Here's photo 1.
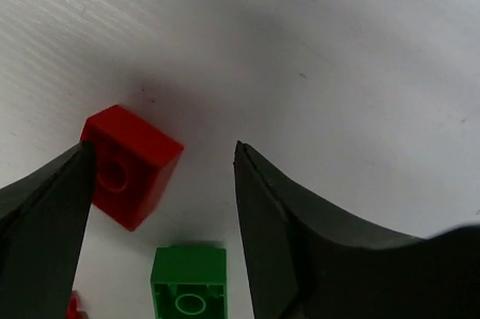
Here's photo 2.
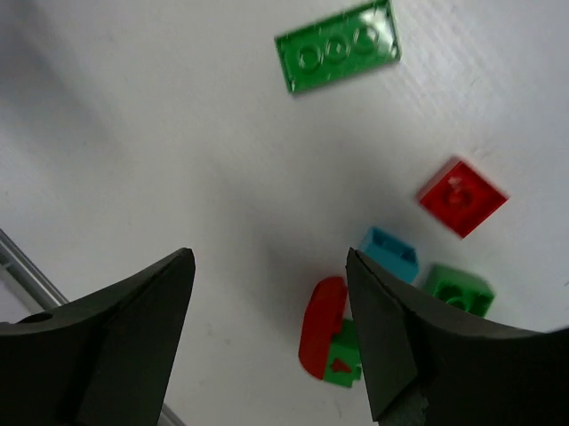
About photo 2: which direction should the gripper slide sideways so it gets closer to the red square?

right

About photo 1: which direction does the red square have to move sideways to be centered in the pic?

right

